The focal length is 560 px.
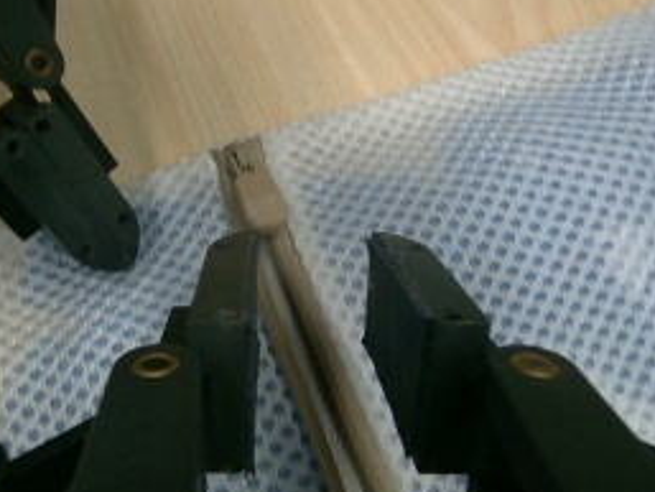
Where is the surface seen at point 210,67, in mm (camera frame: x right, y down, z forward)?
(-36, -54, 165)

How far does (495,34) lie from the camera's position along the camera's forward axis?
0.182 m

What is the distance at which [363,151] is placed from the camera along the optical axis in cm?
15.7

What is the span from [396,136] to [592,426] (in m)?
0.112

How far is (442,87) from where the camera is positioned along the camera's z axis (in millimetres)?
171

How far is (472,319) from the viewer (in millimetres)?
75

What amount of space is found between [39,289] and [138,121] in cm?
5.6

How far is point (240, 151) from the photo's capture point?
13.6 centimetres

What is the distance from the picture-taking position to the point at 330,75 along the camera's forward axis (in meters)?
0.169

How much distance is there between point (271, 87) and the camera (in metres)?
0.165

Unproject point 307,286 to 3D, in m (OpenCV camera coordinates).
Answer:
(-0.005, 0.009, 0.124)

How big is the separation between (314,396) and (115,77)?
0.366 ft

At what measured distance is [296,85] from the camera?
16.6 cm

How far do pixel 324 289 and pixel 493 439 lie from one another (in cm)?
5.9

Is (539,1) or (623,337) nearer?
(623,337)

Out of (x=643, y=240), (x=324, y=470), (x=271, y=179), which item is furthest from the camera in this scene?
(x=643, y=240)

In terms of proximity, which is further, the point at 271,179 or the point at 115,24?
the point at 115,24

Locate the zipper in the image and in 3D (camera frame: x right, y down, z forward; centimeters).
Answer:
[307, 322], at (-0.5, 1.6, 11.8)
